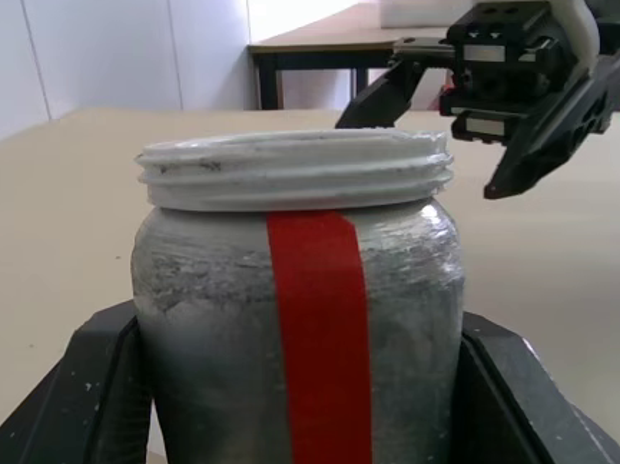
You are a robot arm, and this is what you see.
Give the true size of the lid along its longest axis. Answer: 4.1 cm.
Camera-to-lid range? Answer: 6.8 cm.
